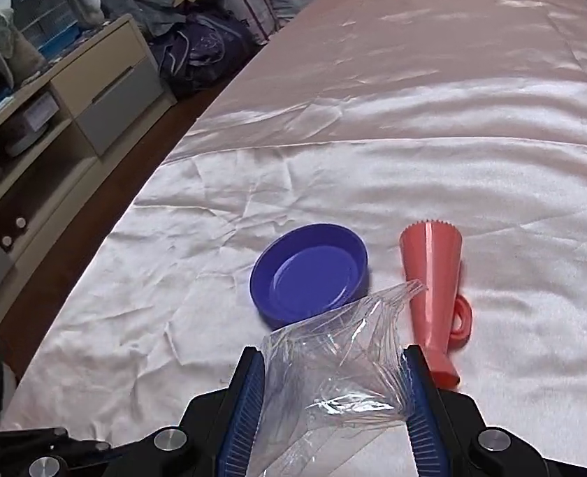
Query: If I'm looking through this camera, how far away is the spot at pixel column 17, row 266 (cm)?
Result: 121.8 cm
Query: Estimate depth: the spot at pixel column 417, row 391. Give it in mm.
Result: 89 mm
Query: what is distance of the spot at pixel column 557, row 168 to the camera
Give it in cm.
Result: 26.4 cm
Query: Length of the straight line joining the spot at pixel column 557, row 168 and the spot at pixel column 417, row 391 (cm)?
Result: 25.3 cm
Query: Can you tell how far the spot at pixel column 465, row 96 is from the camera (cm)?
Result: 36.2 cm
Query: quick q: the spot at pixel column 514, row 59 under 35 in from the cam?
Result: yes
